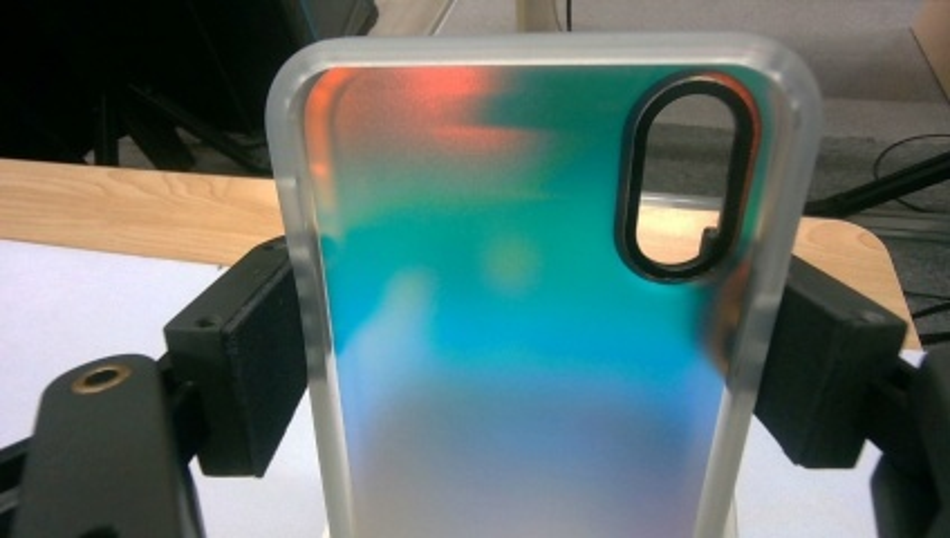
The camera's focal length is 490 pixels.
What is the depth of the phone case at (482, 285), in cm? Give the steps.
True size ~ 8.1 cm
Edge pixels: (296, 285), (783, 285)
Apparent size = 783 - 296 = 487 px
Depth = focal length * true size / apparent size = 490 * 8.1 / 487 = 8.1 cm
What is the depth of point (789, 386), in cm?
7.8
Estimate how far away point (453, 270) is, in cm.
8.3
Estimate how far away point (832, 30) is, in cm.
168.5
